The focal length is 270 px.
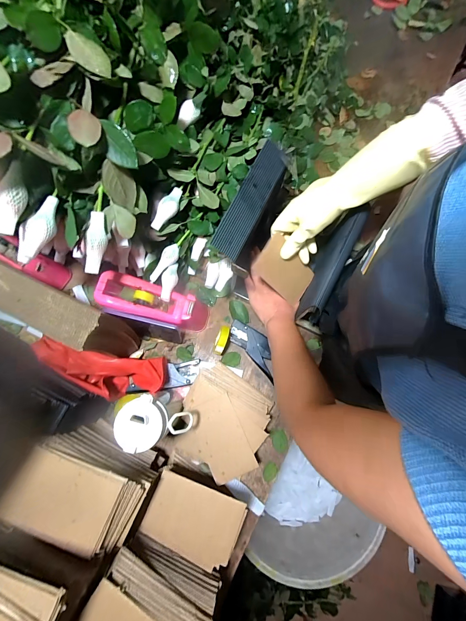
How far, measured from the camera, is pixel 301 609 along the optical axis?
1040 mm

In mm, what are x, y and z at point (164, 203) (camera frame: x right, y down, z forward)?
(-121, -188, 475)

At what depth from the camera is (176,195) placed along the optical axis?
0.49m

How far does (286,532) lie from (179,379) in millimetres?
942

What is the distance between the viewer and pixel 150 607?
303 mm

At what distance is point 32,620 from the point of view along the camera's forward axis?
218 millimetres

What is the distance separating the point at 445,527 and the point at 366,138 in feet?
2.65

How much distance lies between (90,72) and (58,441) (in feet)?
1.61

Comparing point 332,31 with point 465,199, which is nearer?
point 465,199

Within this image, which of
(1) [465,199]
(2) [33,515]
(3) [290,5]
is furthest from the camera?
(3) [290,5]

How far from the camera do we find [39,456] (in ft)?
1.06

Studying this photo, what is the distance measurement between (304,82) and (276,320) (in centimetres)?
55.7

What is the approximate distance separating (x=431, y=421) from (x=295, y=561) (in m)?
1.08

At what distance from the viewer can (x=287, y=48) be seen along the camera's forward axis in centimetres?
58.9

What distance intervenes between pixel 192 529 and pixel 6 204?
0.52 meters

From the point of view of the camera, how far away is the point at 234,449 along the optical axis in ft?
1.58

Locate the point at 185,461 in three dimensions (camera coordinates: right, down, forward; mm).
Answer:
(-91, 291, 518)

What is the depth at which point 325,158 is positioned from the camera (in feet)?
2.20

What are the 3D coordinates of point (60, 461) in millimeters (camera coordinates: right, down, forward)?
(-208, 181, 323)

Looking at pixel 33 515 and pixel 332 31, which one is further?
pixel 332 31

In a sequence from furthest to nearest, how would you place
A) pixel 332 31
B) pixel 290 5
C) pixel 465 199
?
pixel 332 31 > pixel 290 5 > pixel 465 199

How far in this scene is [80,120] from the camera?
0.34 metres

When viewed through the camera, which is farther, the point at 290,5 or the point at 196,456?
the point at 290,5
